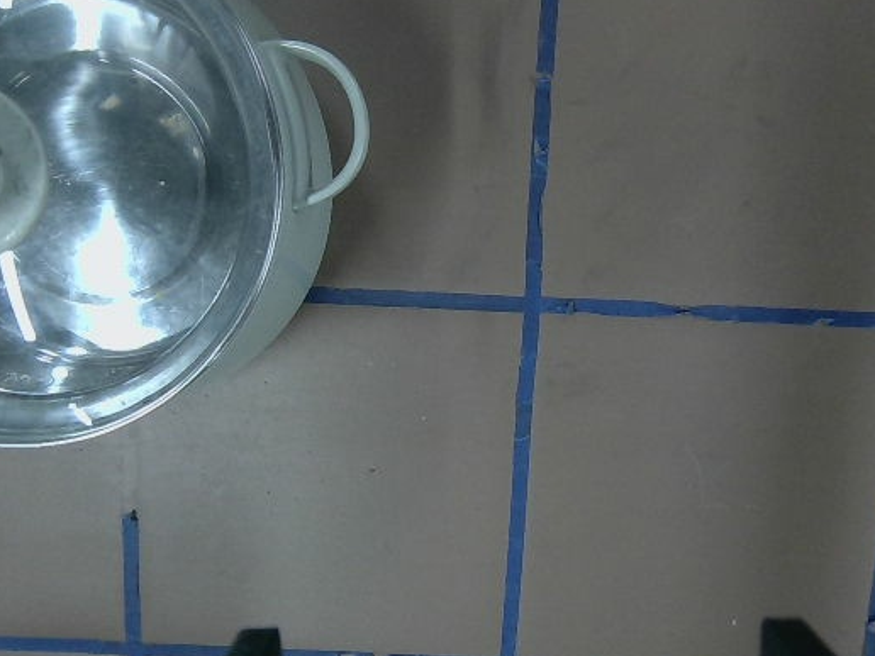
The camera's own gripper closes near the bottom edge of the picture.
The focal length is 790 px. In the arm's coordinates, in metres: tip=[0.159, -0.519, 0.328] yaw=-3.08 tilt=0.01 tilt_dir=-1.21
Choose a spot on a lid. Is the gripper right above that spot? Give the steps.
Lid: at (99, 173)
Spot straight below the gripper: (480, 396)
Offset right in the picture ≈ -0.184 m
Offset up in the picture ≈ 0.127 m
Picture right, in the arm's axes = (cos(yaw), sin(yaw)) = (cos(-3.08), sin(-3.08)) = (-0.998, -0.062)
Picture up, in the arm's axes = (-sin(yaw), cos(yaw)) = (0.062, -0.998)
Move = offset right × picture right + offset up × picture up = -0.184 × (-0.998, -0.062) + 0.127 × (0.062, -0.998) = (0.192, -0.115) m
New position = tip + move = (0.159, -0.519) + (0.192, -0.115) = (0.351, -0.634) m
Length of the move = √(0.192² + (-0.115)²) = 0.224 m
Lined up (within 0.02 m)? 0.224 ≥ 0.02, so no
